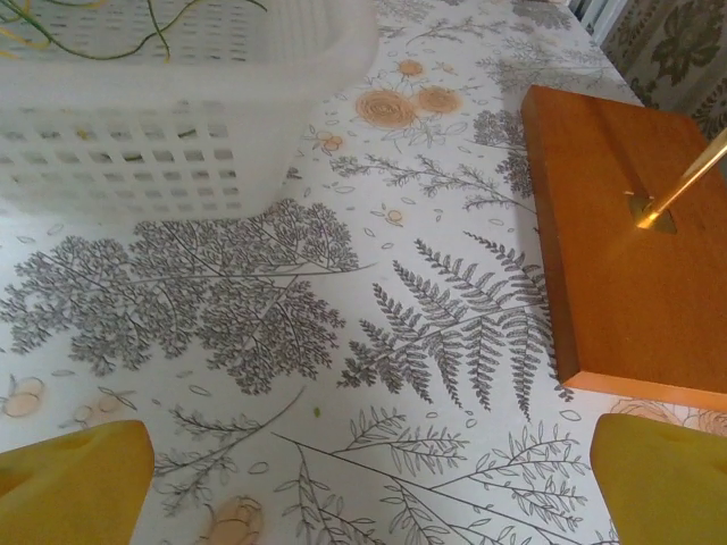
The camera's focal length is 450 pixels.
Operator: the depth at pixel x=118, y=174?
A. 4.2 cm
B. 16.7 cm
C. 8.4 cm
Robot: B
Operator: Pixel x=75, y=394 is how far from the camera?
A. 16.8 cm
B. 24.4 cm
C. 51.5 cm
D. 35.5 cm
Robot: A
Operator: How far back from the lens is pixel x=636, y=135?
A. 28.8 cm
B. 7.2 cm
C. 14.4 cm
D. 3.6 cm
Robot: A
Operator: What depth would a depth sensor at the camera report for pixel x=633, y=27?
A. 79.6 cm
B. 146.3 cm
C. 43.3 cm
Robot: C
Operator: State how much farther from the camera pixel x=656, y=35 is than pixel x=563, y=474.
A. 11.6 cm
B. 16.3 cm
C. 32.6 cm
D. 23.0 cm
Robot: D
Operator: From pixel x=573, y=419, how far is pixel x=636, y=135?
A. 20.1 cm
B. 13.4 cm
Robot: A
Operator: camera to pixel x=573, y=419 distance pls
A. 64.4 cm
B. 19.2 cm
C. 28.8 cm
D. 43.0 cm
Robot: B
